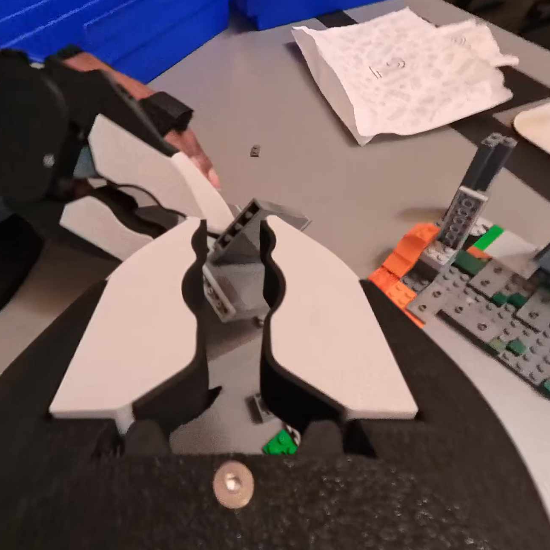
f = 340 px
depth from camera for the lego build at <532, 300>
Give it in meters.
Its depth is about 0.260 meters.
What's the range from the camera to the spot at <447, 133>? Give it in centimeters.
The depth is 36.8 centimeters.
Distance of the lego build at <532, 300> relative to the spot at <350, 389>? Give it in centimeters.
My estimate is 24.6 centimeters.
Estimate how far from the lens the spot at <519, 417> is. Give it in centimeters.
It's 22.6 centimeters away.
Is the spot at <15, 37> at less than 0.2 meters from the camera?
No.
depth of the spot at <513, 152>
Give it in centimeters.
It's about 35.0 centimeters away.
